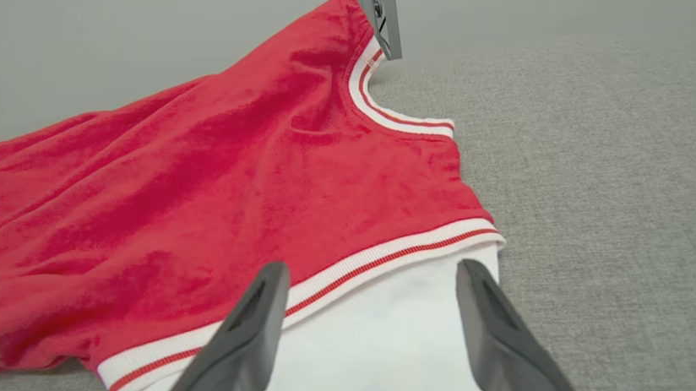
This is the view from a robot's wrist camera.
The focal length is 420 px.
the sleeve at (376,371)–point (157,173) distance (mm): 165
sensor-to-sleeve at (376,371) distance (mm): 137
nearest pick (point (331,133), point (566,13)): point (331,133)
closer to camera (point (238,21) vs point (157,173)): point (157,173)
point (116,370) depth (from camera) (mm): 142
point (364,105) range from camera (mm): 275
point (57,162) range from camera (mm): 276
